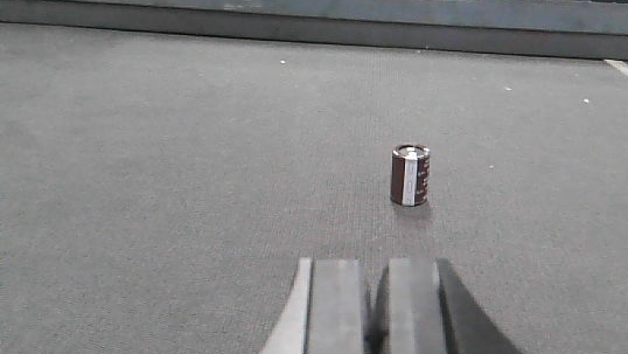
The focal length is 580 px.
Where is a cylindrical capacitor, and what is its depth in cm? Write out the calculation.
Pixel: (411, 158)
Edge pixels: (410, 145), (410, 205)
Span in pixels = 205 - 145 = 60 px
Real span ~ 4.9 cm
Distance = focal length * real span / span in pixels = 580 * 4.9 / 60 = 47.4 cm
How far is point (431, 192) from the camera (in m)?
0.50
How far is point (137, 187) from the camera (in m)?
0.48
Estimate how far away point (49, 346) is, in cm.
31.4
